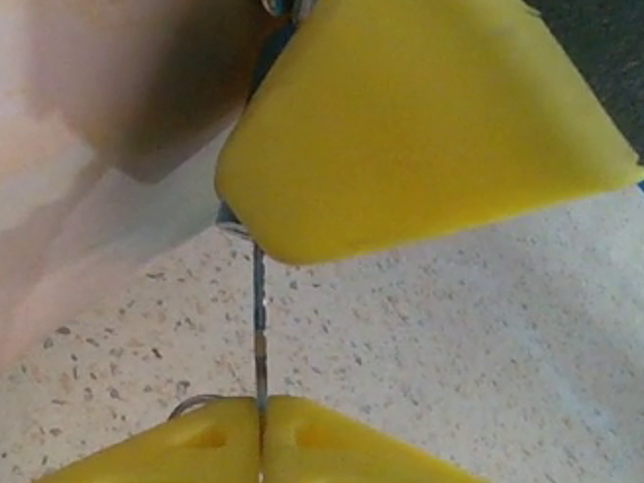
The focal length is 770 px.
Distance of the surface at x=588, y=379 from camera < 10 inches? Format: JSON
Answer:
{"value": false}
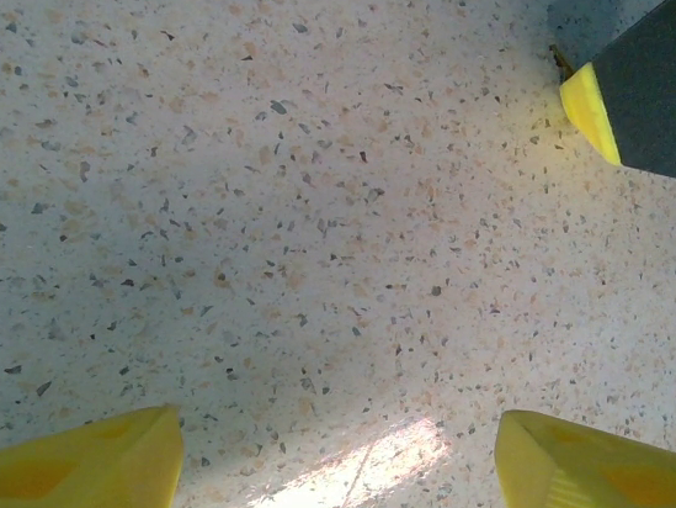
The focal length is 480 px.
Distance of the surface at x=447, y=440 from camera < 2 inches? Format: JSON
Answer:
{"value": false}
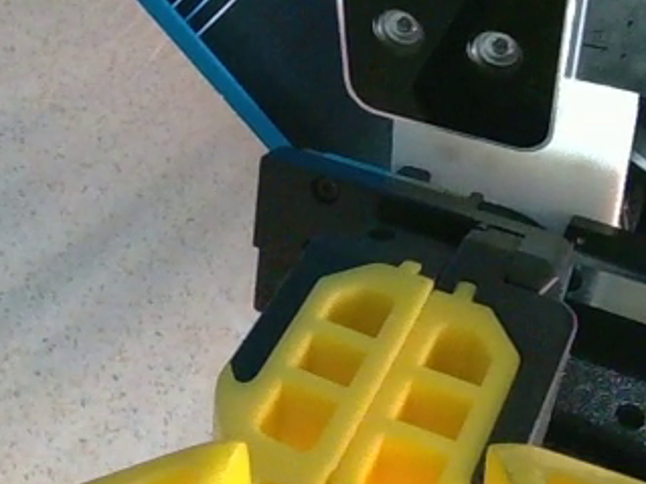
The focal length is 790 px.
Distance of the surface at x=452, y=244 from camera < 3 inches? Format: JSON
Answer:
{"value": false}
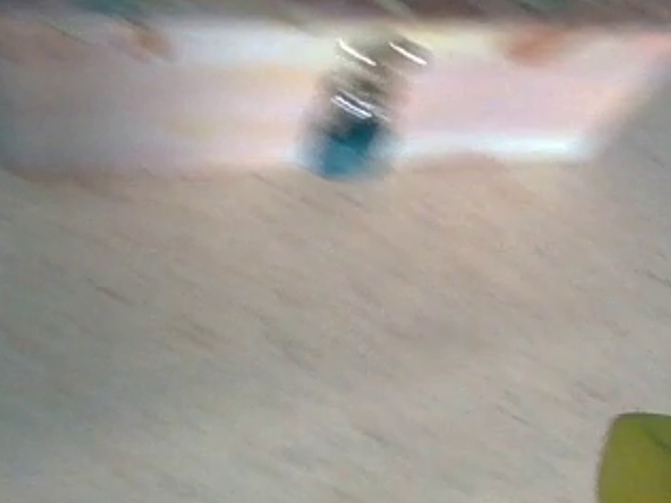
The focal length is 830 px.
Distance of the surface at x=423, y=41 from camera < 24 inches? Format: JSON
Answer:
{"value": true}
